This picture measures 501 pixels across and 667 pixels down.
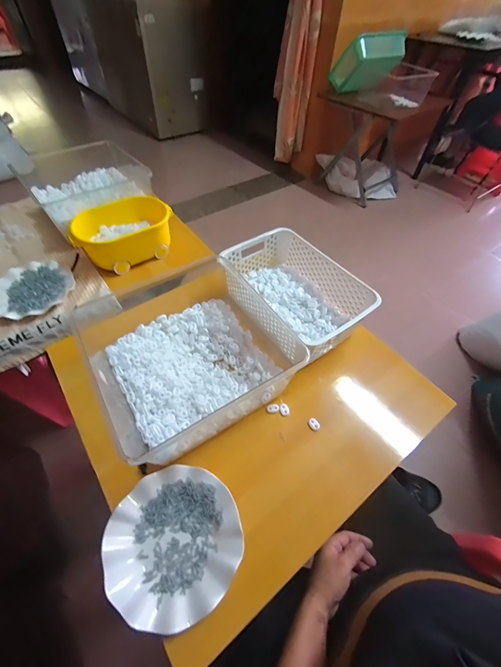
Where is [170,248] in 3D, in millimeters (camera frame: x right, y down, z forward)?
(-220, -233, 792)

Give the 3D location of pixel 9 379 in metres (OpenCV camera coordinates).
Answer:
(-0.628, 0.119, 0.753)

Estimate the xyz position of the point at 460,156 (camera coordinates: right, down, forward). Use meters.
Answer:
(1.580, -1.331, 2.172)

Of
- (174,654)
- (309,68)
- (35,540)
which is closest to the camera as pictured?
(174,654)

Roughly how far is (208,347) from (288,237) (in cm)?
33.0

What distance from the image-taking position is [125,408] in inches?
19.68

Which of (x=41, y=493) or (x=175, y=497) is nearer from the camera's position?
(x=175, y=497)

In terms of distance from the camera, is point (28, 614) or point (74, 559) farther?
point (74, 559)

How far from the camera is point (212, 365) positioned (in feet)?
1.903

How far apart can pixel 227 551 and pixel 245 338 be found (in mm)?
358

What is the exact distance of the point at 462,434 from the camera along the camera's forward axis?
101.9cm

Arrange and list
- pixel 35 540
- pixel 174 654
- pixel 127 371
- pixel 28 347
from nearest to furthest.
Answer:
1. pixel 174 654
2. pixel 127 371
3. pixel 28 347
4. pixel 35 540

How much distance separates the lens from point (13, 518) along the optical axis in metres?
0.759

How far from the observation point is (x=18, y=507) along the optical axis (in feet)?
2.579

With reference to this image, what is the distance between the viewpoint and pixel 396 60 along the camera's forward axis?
1543 mm

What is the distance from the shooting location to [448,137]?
205.7 cm

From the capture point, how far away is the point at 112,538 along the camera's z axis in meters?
0.403

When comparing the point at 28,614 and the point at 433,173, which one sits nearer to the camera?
the point at 28,614

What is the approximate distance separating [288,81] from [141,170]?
138.9 centimetres

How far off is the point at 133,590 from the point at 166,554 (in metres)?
0.052

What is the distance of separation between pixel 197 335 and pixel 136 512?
31.9 centimetres

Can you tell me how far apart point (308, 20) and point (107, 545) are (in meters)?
2.361

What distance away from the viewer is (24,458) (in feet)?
2.879
